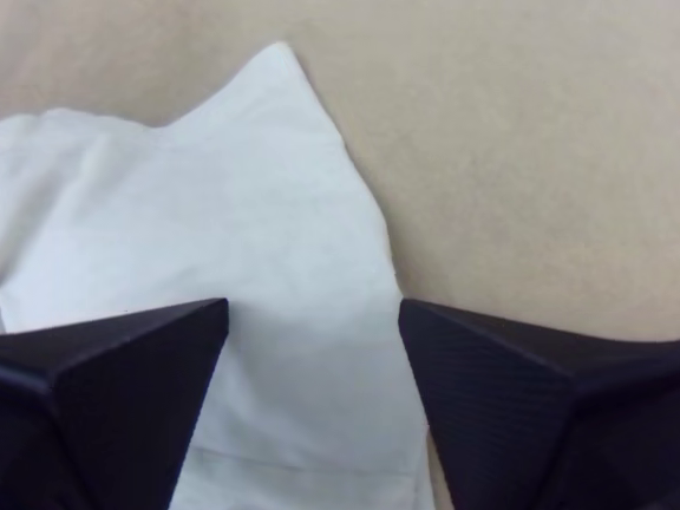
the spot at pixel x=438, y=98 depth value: 5.8 inches
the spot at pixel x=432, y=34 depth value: 5.9 inches
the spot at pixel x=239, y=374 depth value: 4.4 inches
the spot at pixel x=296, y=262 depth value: 4.7 inches
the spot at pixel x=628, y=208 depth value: 5.0 inches
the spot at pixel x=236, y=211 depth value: 5.1 inches
